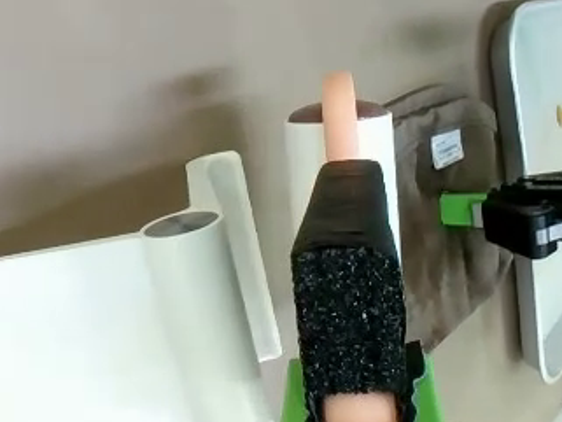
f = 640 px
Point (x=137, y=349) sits 202 mm from the camera.
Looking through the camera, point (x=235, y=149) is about 302 mm away.
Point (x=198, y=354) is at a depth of 187 mm.
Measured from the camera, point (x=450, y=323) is 442 mm away.
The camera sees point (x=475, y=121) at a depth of 455 mm.
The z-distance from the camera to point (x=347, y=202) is 128 mm.
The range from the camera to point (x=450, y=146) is 428 mm.
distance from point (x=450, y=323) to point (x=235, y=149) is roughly 228 mm
